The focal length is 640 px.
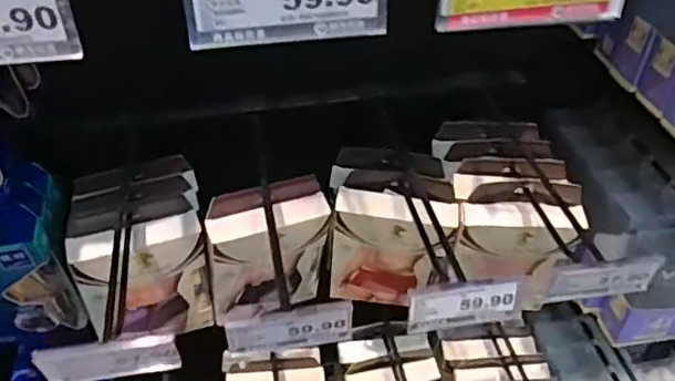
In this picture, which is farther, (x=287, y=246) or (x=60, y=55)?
(x=287, y=246)

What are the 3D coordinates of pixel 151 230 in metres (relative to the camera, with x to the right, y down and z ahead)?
(-0.192, 0.042, 0.660)

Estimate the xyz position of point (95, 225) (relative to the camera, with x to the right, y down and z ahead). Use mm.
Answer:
(-240, 35, 638)

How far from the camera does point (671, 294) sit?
2.196 ft

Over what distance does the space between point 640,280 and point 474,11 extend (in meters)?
0.338

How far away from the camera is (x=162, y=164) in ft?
2.282

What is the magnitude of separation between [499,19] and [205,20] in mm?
157

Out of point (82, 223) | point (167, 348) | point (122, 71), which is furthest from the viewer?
point (122, 71)

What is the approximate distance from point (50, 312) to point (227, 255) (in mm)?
221

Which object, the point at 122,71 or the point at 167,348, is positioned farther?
the point at 122,71

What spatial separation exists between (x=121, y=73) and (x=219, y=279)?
0.251 metres

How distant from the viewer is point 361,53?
30.61 inches

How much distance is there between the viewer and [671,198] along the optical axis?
0.687m

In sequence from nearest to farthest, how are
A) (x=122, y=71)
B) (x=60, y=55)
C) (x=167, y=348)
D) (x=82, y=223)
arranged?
1. (x=60, y=55)
2. (x=167, y=348)
3. (x=82, y=223)
4. (x=122, y=71)

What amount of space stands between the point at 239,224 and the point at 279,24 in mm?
363

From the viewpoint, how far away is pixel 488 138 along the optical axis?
2.429 feet

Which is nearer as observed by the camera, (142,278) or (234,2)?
(234,2)

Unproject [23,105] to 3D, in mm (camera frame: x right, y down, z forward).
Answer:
(-296, -80, 605)

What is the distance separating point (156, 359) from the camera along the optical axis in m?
0.498

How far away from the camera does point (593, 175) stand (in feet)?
2.374

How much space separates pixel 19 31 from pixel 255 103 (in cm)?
46.8

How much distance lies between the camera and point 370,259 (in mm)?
740

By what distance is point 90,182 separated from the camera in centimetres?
68.0
